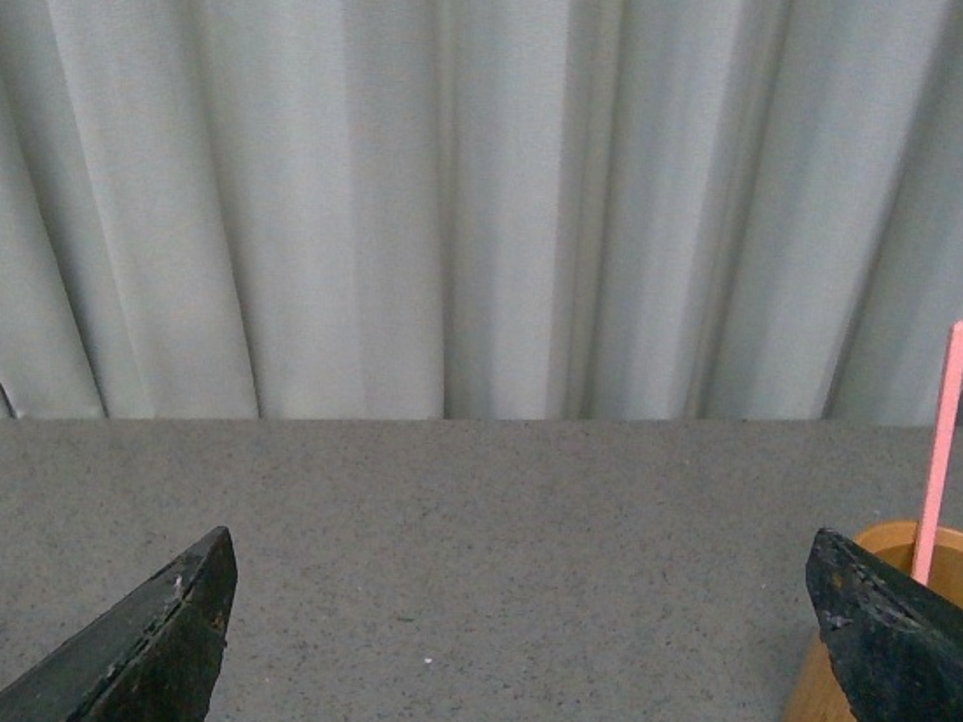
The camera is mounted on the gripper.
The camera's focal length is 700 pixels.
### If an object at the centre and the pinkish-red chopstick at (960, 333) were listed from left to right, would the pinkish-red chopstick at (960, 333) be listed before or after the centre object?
after

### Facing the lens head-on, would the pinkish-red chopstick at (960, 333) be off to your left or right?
left

